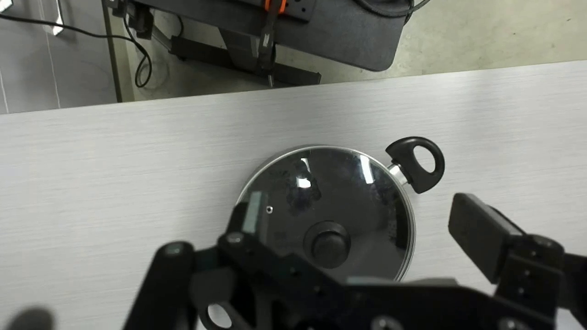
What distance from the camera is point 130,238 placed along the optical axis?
21.38 inches

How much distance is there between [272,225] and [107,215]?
0.895 feet

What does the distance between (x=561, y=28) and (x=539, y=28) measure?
9.7cm

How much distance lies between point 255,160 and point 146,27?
273 millimetres

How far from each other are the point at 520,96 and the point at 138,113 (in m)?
0.61

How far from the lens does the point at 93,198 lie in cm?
53.0

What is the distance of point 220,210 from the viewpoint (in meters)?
0.55

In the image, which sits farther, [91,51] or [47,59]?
[91,51]

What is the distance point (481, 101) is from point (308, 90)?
283 mm

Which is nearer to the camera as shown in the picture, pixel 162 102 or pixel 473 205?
pixel 473 205

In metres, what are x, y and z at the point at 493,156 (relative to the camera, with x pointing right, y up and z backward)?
(0.333, 0.017, -0.564)

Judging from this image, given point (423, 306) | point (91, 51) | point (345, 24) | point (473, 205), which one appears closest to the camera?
point (423, 306)

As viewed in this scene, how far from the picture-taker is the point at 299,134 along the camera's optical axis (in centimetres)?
53.8

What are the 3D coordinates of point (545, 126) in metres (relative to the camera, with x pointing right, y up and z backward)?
(0.419, 0.067, -0.563)

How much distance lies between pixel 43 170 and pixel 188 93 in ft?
2.89

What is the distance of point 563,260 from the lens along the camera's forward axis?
0.11 m

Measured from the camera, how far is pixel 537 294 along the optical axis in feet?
0.28

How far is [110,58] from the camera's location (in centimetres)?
118.4

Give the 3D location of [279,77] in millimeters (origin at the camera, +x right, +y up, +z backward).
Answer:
(-59, 341, -1284)

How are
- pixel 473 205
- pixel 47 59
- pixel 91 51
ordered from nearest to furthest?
1. pixel 473 205
2. pixel 47 59
3. pixel 91 51

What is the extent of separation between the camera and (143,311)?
83 millimetres

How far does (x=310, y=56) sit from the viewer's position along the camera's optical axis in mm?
1328
